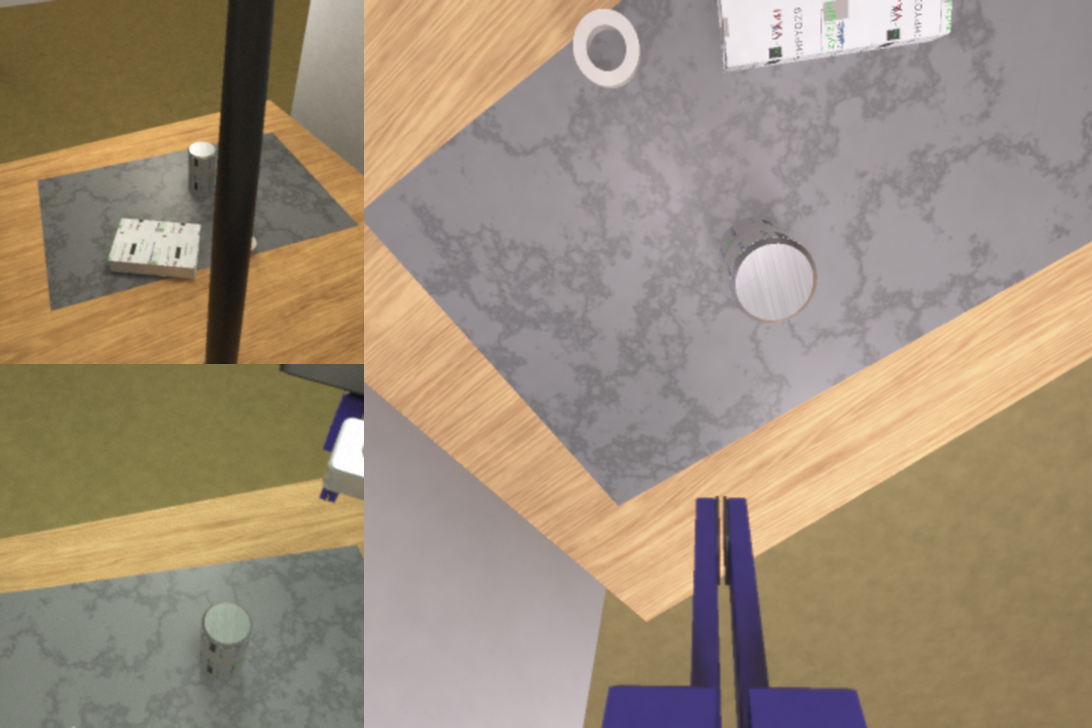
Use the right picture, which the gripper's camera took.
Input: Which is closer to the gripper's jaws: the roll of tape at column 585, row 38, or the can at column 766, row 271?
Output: the can
